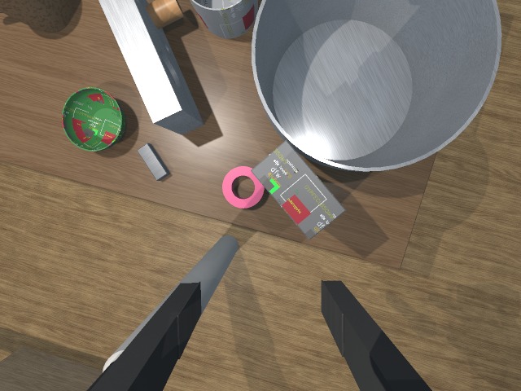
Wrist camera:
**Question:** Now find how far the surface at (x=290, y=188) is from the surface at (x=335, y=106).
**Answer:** Around 22.0cm.

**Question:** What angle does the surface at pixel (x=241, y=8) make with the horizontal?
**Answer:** Around 88 degrees.

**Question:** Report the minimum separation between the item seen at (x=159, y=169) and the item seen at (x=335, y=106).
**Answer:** Around 16.3cm.

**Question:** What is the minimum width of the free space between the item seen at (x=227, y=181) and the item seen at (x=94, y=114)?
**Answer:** Around 15.0cm.

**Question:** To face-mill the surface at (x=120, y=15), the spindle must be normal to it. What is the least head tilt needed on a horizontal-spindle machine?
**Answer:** Around 90 degrees.

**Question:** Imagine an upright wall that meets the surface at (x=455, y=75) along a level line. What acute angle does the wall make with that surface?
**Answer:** Around 5 degrees.

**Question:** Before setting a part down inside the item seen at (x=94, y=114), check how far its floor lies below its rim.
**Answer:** Around 3.1cm.

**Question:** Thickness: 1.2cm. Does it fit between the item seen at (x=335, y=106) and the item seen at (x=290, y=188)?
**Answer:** No.

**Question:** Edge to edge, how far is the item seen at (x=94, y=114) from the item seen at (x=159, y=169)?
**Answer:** Around 2.5cm.

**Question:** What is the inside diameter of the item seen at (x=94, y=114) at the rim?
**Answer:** Around 8.0cm.

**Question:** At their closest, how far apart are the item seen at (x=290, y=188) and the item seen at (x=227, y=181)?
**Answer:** Around 0.5cm.

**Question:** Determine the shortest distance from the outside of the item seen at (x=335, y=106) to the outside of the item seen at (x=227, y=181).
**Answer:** Around 5.6cm.

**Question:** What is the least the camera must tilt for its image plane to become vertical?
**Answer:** Around 84 degrees.

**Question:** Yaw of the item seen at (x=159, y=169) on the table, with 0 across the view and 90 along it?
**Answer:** Around 57 degrees.

